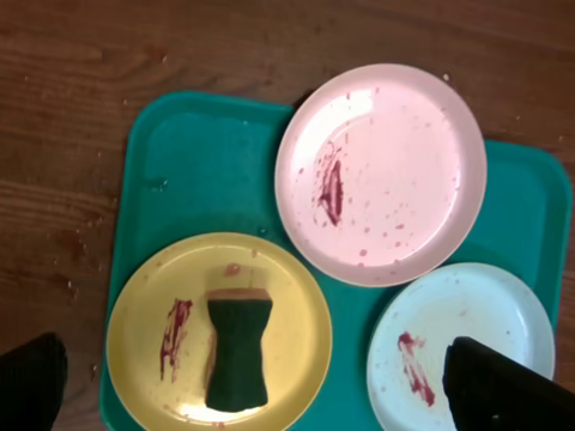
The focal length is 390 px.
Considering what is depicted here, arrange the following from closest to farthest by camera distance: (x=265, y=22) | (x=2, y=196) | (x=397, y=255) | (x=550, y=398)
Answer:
(x=550, y=398) < (x=2, y=196) < (x=265, y=22) < (x=397, y=255)

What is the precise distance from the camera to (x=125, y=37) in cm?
31.3

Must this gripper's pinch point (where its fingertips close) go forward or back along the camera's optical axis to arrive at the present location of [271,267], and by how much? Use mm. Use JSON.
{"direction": "forward", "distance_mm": 245}

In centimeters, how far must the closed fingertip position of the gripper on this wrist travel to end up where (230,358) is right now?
23.0

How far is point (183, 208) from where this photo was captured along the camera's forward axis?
325mm

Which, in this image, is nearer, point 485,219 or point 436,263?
point 436,263

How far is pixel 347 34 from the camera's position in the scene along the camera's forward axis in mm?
354

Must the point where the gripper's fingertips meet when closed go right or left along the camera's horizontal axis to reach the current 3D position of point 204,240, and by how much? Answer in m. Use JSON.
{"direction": "left", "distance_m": 0.061}

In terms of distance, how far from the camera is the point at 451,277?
37.4cm

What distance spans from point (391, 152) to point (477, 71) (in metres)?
0.127

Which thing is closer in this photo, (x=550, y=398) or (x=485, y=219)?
(x=550, y=398)

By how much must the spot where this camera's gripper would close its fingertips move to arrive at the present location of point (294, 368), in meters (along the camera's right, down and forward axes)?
(0.014, 0.102, 0.252)

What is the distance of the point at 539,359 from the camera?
390mm

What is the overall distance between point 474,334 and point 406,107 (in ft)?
0.743

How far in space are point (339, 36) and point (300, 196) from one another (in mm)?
150

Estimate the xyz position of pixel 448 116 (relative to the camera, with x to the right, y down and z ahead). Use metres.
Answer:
(0.137, -0.085, 0.344)

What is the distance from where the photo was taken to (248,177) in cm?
33.6

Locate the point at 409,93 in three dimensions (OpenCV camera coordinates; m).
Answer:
(0.103, -0.103, 0.339)

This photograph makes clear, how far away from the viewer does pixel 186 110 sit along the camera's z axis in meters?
0.320

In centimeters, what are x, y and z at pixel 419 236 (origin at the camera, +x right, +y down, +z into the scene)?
(11.9, 1.9, 36.4)

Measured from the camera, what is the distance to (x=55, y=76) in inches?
11.91

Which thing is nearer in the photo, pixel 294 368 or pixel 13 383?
pixel 13 383

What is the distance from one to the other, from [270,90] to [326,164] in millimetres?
82

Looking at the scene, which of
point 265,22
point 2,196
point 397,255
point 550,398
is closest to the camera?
point 550,398

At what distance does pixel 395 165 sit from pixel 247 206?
135mm

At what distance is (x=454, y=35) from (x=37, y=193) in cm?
39.8

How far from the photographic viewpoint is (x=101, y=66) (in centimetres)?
31.0
